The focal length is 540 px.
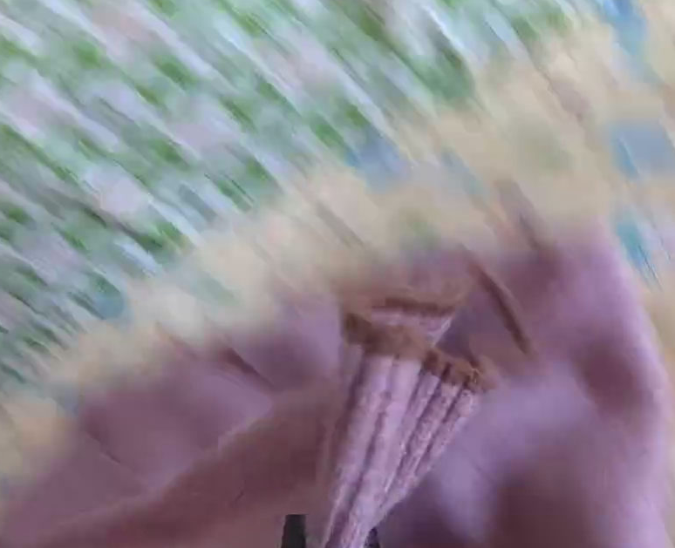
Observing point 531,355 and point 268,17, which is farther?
point 268,17

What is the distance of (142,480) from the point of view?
11.29 inches

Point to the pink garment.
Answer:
[400,428]

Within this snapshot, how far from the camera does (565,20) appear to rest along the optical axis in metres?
0.314

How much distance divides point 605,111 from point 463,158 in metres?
0.087

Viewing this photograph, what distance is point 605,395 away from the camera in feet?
0.575

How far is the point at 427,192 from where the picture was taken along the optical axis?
29.9 centimetres

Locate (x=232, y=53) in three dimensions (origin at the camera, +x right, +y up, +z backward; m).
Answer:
(-0.065, 0.146, -0.325)

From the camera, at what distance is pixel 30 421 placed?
396mm

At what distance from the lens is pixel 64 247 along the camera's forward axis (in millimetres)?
381

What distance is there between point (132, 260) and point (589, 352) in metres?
0.337

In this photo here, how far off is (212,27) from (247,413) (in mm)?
239

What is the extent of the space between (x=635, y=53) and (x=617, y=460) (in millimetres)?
250

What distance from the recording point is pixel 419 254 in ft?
0.908

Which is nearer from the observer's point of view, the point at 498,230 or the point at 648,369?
the point at 648,369

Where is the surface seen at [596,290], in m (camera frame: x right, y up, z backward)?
(0.101, -0.002, -0.195)

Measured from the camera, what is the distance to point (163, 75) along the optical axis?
0.323m
